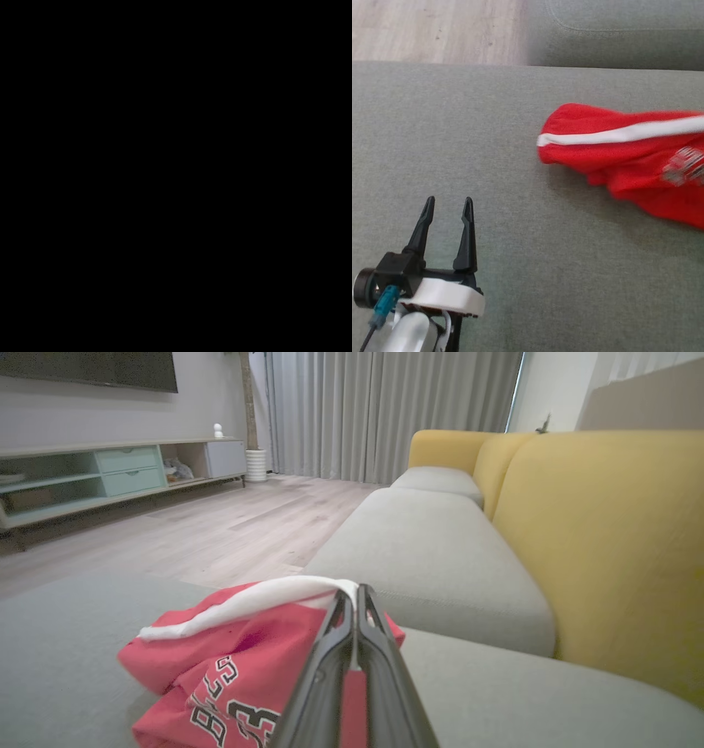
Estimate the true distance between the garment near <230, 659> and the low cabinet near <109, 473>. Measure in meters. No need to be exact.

Approximately 2.3 metres.

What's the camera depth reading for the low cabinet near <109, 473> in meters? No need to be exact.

Approximately 1.7 metres.

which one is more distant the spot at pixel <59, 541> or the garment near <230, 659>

The spot at pixel <59, 541> is farther.

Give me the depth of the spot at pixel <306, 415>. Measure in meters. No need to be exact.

3.5 metres or so.

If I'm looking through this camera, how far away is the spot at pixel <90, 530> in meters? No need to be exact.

1.7 metres.

